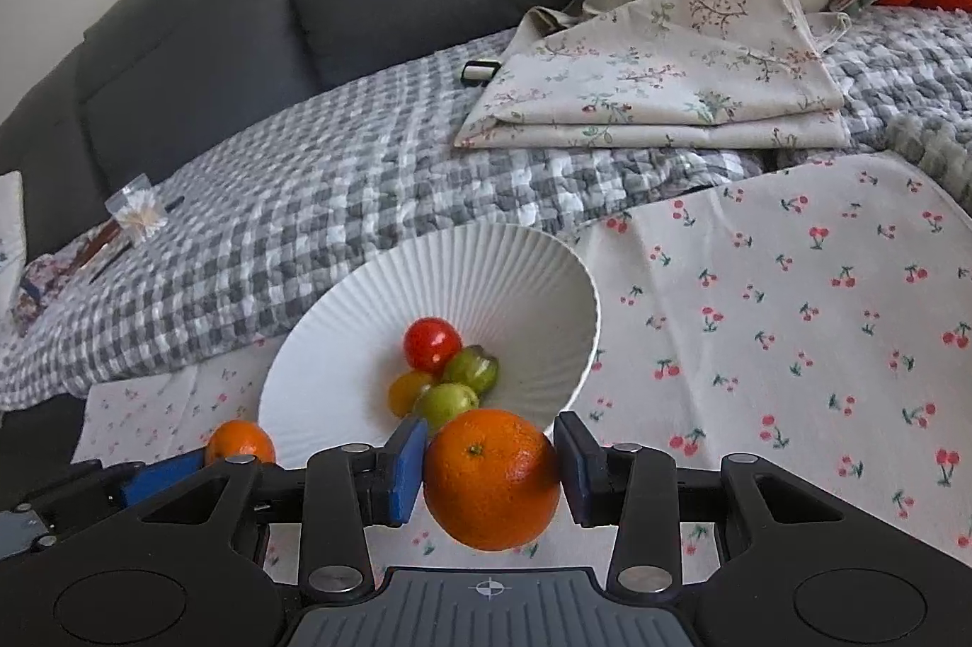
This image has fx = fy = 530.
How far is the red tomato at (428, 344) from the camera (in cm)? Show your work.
Real size ≈ 3.3 cm
Edges: (410, 366), (448, 323)
Size in the image = √((448 − 410)² + (366 − 323)²) = 57 px
Depth = focal length × real size / size in the image = 530 × 3.3 / 57 = 30.7 cm
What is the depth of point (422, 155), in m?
0.437
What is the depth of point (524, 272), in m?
0.324
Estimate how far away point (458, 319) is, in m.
0.340
